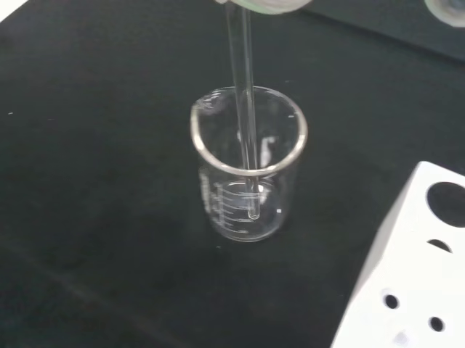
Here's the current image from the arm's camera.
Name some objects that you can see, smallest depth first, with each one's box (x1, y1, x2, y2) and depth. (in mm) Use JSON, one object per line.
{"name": "clear glass beaker", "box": [191, 86, 307, 241], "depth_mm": 278}
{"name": "white rack with holes", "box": [332, 162, 465, 348], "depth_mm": 299}

